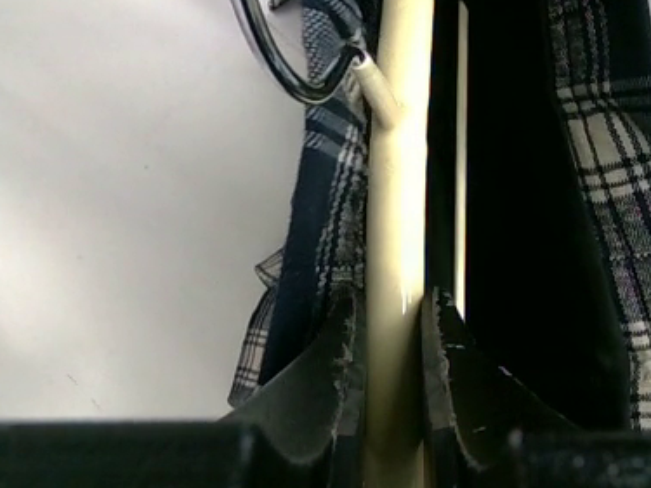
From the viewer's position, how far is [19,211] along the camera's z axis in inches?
21.11

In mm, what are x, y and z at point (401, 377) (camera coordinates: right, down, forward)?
(14, 24, 125)

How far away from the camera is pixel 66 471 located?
35 mm

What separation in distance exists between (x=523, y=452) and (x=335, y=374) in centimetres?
5.9

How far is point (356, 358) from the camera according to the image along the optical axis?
0.103 m

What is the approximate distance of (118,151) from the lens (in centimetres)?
52.8

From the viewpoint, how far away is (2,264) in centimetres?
53.2

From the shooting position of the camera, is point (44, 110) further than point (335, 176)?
Yes

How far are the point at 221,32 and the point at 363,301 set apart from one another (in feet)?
1.444

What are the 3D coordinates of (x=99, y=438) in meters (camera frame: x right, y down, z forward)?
(-0.011, 0.010, 0.036)

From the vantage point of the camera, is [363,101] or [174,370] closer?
[363,101]

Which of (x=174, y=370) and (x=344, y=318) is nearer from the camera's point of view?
(x=344, y=318)

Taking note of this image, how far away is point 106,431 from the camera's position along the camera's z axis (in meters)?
0.036

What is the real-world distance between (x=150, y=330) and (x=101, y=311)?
4.0 cm

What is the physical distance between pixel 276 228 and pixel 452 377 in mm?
408

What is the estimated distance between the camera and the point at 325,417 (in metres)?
0.079

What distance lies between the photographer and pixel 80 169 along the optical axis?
53.2 cm
